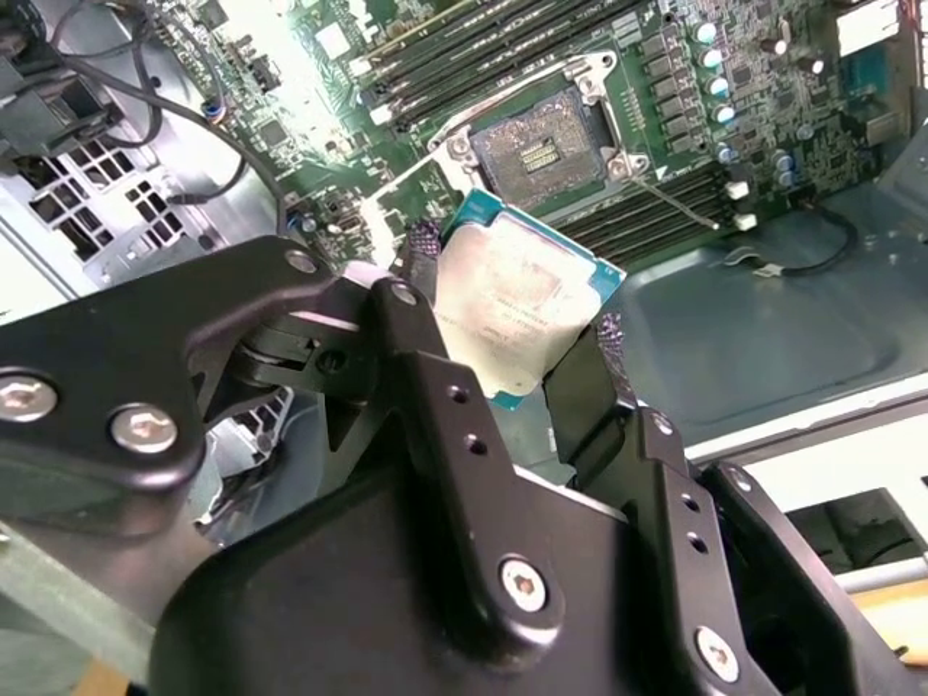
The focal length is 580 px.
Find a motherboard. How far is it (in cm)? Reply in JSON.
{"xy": [653, 126], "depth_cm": 29.5}
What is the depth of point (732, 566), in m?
0.10
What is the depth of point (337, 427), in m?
0.11
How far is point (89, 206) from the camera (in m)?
0.28
